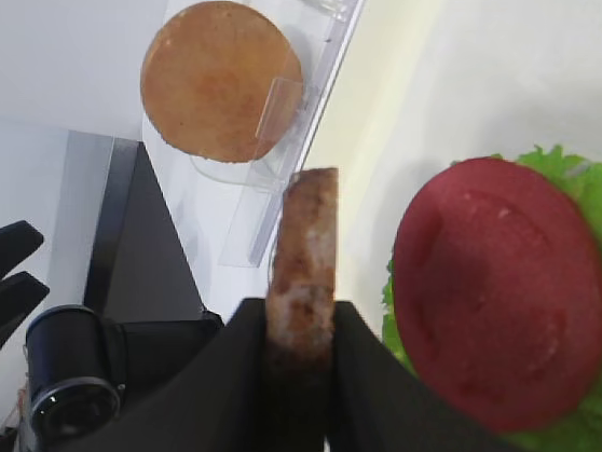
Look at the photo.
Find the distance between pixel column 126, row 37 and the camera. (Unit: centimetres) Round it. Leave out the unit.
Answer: 70
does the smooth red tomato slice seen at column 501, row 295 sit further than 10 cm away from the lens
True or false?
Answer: True.
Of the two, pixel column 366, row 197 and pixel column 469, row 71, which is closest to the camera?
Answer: pixel column 469, row 71
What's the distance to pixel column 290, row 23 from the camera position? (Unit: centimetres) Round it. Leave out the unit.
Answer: 36
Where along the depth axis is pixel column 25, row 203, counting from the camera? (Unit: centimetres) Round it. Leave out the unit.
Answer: 101
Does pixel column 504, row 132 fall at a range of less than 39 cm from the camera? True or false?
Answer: True.
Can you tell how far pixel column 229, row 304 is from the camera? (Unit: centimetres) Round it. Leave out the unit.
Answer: 42
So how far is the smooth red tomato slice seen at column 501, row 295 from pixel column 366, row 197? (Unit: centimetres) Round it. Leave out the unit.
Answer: 12
